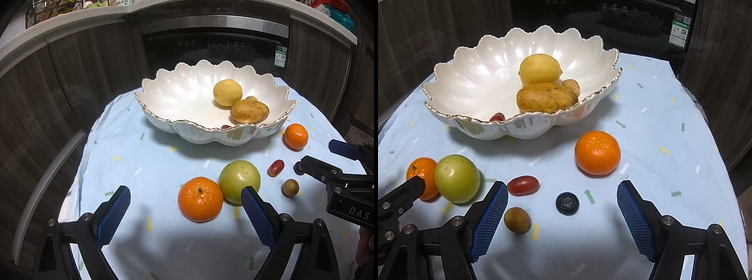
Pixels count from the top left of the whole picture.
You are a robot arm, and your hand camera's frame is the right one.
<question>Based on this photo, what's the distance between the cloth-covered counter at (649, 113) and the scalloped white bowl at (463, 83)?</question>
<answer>0.298 meters</answer>
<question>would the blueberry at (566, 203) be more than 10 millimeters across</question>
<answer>yep</answer>
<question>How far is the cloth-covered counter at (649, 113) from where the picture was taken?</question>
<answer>0.243 meters</answer>
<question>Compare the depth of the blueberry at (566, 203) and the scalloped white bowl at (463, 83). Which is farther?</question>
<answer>the scalloped white bowl</answer>
